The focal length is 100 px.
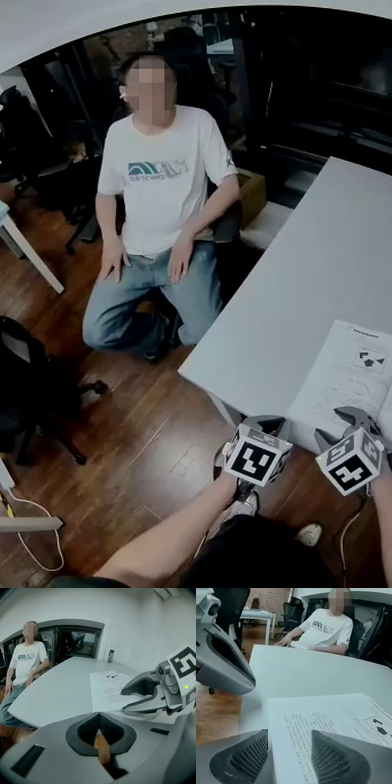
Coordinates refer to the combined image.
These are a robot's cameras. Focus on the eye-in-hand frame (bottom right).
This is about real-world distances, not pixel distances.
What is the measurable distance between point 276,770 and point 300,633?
117.3cm

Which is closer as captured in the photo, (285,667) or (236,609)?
(285,667)

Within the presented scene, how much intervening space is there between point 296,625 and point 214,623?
64.72 inches

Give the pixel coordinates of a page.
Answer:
[296, 776]

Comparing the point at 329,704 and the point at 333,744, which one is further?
the point at 329,704

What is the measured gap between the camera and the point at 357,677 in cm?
32.6

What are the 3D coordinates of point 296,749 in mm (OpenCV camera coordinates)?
(4, 79, 113)

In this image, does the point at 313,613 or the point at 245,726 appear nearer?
the point at 245,726

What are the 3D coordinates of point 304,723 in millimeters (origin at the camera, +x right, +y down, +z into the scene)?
(16, 57, 145)

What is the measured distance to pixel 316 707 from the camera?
6.98 inches

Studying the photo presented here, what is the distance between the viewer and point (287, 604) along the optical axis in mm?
1459

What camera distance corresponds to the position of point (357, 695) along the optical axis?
0.237 metres

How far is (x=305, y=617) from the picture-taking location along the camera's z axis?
9.208 feet

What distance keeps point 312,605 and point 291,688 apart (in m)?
3.283

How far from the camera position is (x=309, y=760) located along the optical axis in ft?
0.340

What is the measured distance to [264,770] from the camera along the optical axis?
0.092 metres

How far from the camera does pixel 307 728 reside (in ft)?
0.456

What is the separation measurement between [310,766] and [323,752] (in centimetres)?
3.0
